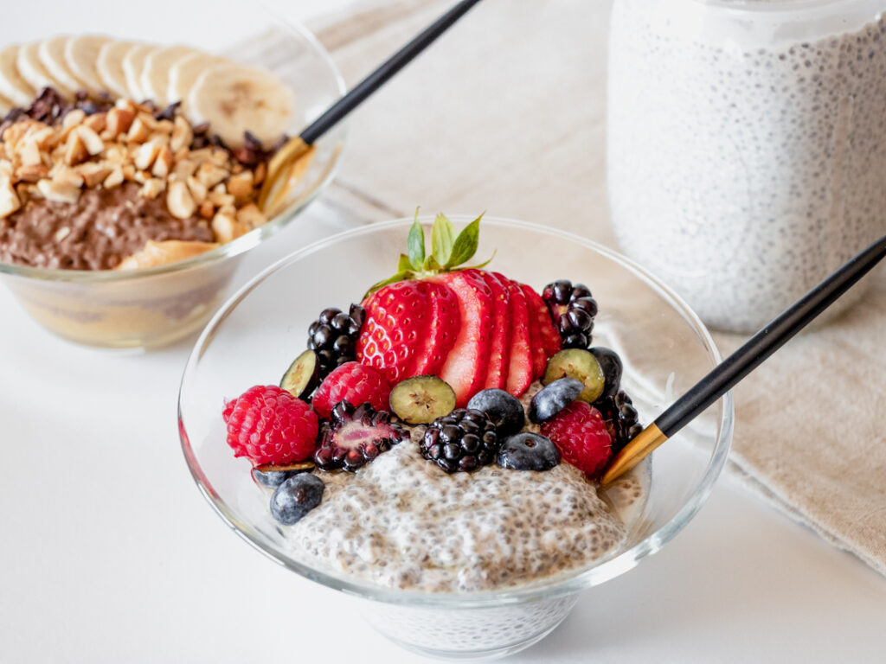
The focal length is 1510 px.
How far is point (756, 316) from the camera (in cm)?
43.2
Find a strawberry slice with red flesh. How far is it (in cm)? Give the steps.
Location: (470, 335)
Opposite edges: (466, 404), (471, 269)
Size in the image = sqrt((471 - 466)^2 + (404 - 269)^2) = 135 px
Real size: about 3.3 cm
Depth = focal length * real size / size in the image = 1510 * 3.3 / 135 = 36.9 cm
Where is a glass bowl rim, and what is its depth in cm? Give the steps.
Location: (487, 595)
Opposite edges: (177, 413), (722, 467)
Size in the image = sqrt((722 - 177)^2 + (467 - 413)^2) = 548 px
Real size: about 11.6 cm
Depth = focal length * real size / size in the image = 1510 * 11.6 / 548 = 32.0 cm
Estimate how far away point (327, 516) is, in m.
0.335
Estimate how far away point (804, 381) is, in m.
0.426
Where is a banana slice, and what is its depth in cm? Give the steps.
Location: (241, 104)
Opposite edges: (189, 94), (293, 114)
Size in the image = sqrt((293 - 189)^2 + (114 - 94)^2) = 106 px
Real size: about 3.4 cm
Depth = focal length * real size / size in the image = 1510 * 3.4 / 106 = 48.4 cm
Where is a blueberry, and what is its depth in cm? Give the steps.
Location: (528, 452)
Opposite edges: (499, 451), (559, 453)
Size in the image = sqrt((559 - 499)^2 + (453 - 451)^2) = 60 px
Real size: about 1.4 cm
Depth = focal length * real size / size in the image = 1510 * 1.4 / 60 = 35.2 cm
